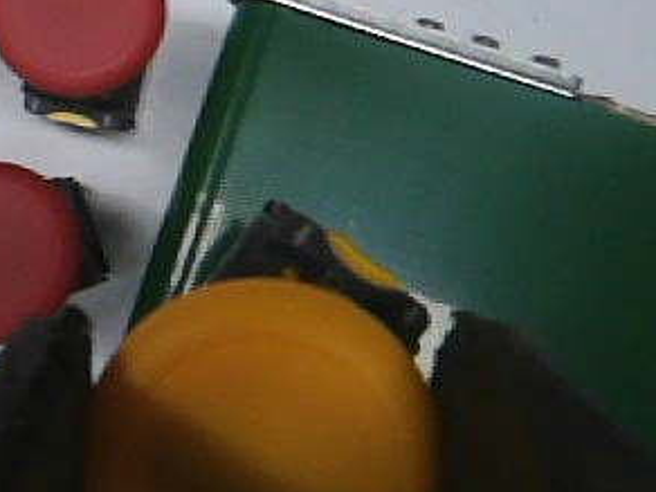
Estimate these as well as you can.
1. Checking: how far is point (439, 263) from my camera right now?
24.5 centimeters.
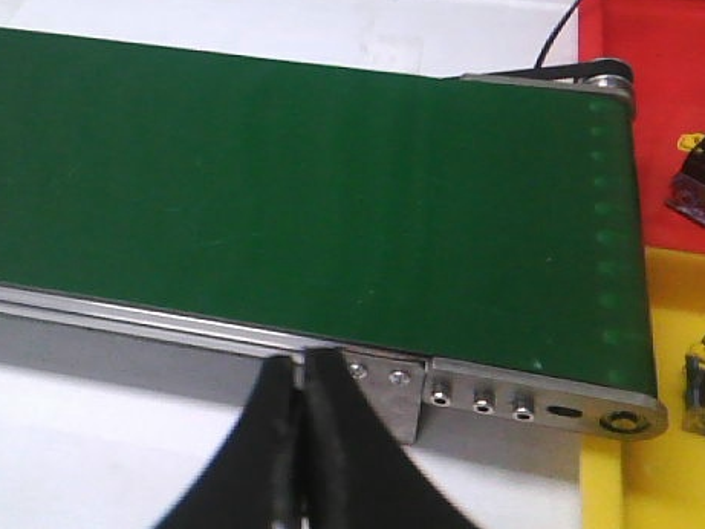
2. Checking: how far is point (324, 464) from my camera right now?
8.4 centimeters.
